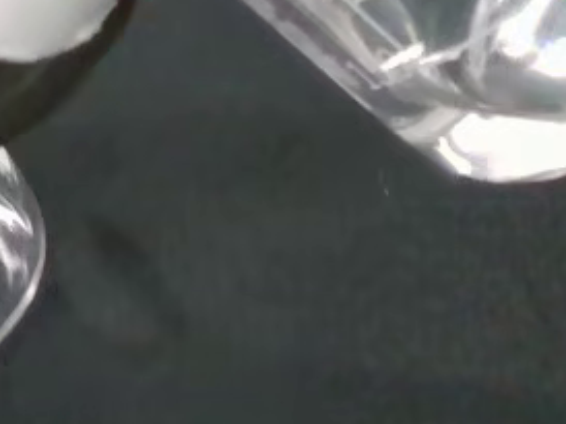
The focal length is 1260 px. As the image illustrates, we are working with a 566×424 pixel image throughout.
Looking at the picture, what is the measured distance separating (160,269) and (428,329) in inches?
2.37

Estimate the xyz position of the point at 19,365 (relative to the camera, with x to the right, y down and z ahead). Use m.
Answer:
(-0.056, 0.033, 0.266)

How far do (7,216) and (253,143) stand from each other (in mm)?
59

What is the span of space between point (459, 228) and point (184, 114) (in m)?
0.072

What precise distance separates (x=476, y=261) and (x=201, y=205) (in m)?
0.062

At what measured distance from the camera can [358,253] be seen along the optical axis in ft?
0.858

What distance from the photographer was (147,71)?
11.97 inches

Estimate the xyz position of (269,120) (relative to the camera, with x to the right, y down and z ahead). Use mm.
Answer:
(-3, -20, 287)

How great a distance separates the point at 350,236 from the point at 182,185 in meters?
0.042

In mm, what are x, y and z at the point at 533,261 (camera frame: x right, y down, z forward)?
(49, 10, 252)

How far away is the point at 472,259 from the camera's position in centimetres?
25.5

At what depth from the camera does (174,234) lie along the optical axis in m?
0.275

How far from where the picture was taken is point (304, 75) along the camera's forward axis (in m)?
0.292

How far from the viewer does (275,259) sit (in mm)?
266

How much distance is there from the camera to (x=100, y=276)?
0.273 meters

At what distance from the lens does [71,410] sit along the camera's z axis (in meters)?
0.256

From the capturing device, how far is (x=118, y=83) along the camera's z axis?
0.996 ft
